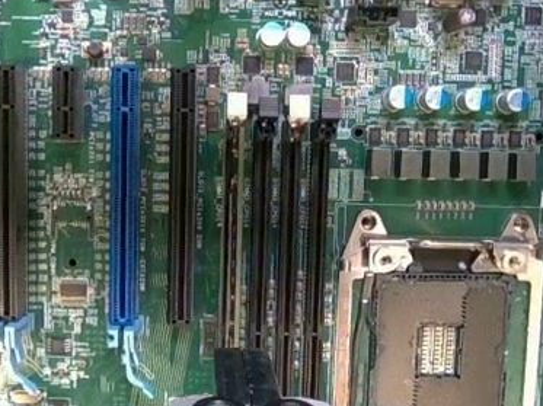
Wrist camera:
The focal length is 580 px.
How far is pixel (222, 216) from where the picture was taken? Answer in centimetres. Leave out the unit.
20.6
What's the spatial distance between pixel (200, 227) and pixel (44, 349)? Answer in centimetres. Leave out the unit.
7.3
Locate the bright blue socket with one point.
(125, 198)
